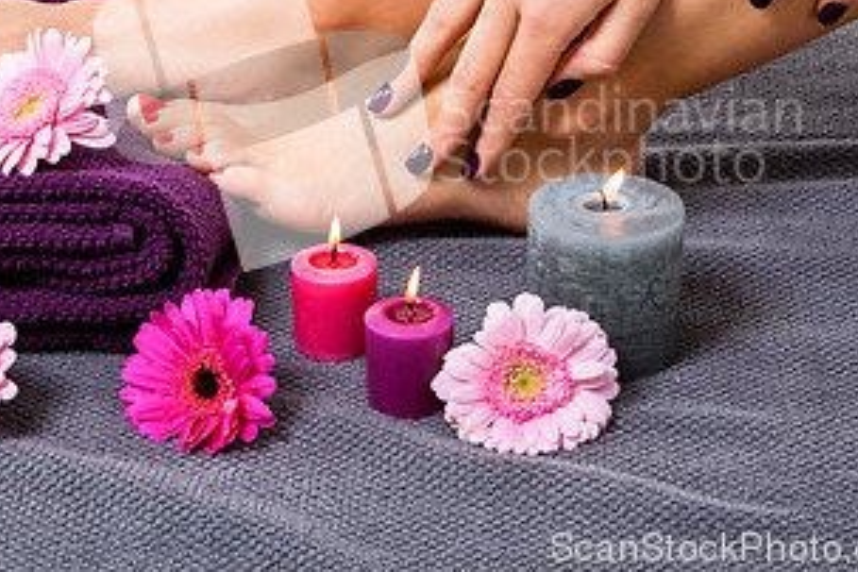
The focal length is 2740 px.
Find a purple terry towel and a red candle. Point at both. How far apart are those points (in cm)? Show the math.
Purple terry towel: at (9, 225), depth ≈ 122.5 cm
Red candle: at (332, 298), depth ≈ 122.0 cm
Difference in the image plane ≈ 14.8 cm
Depth difference = 122.5 − 122.0 = 0.5 cm
Straight-line distance = √(difference in the image plane² + depth difference²) = √(14.8² + 0.5²) = 14.8 cm
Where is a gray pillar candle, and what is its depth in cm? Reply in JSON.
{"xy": [613, 261], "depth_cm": 119.5}
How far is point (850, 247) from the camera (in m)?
1.312
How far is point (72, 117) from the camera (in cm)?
125.2
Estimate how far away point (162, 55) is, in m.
1.396
